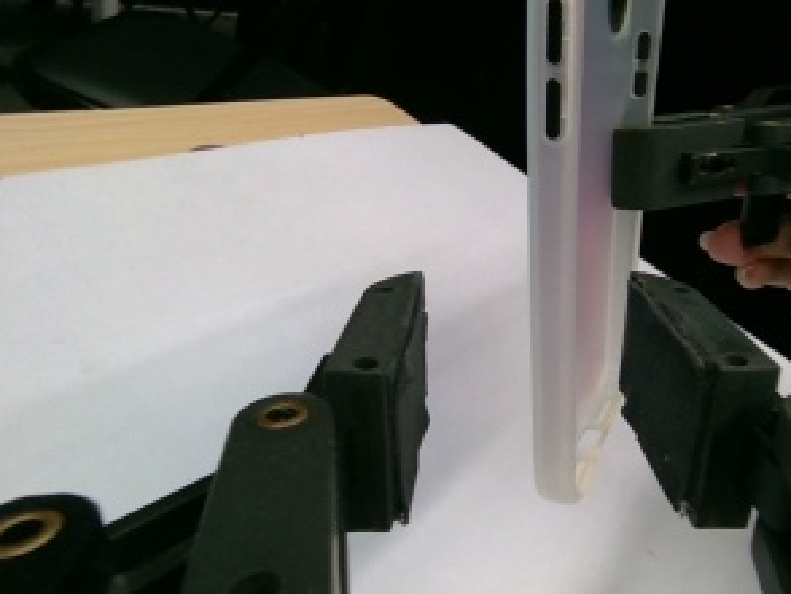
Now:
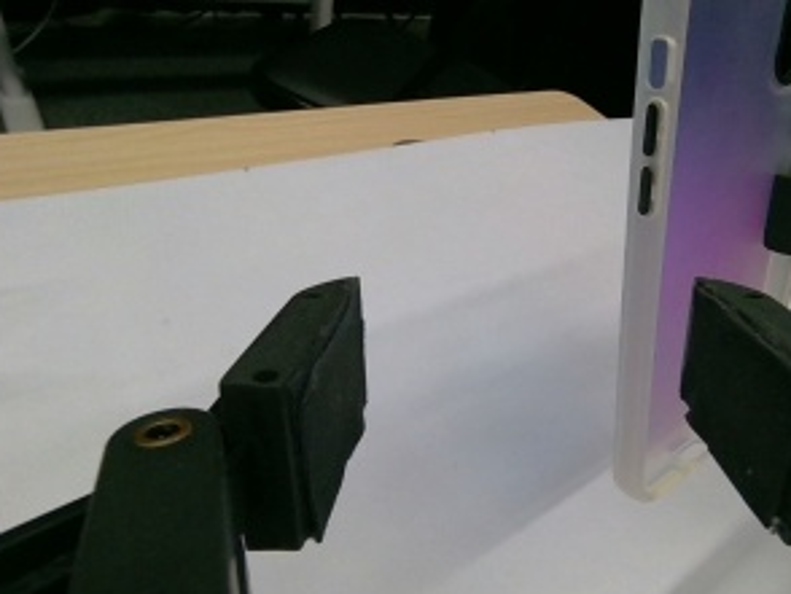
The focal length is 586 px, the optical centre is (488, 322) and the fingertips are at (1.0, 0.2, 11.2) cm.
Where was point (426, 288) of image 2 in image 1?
[232, 303]
